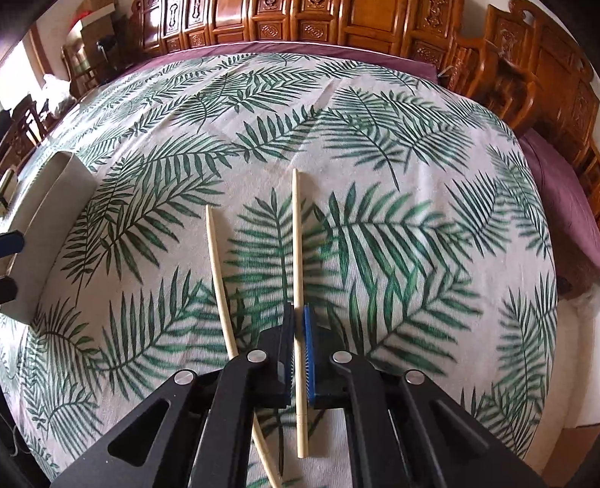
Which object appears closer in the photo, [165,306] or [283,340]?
[283,340]

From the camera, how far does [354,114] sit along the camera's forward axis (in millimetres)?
220

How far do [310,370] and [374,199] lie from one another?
0.13m

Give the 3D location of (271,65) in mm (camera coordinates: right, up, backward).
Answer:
(-46, 297, -303)

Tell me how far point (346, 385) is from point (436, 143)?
0.800 feet

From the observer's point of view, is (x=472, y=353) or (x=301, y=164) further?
(x=301, y=164)

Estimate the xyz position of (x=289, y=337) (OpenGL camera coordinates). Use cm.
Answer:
(-0.4, -3.8, -8.9)

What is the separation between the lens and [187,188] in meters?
0.17

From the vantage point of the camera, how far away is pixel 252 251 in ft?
0.48

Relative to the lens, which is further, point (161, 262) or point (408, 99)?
point (408, 99)

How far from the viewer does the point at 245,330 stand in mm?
124

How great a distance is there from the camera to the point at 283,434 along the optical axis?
0.312 ft

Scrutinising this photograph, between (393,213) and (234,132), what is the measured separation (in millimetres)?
167

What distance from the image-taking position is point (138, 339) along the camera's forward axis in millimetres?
119

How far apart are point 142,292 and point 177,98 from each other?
30.0 centimetres

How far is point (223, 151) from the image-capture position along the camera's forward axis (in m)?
0.19

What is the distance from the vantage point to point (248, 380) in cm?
6.4
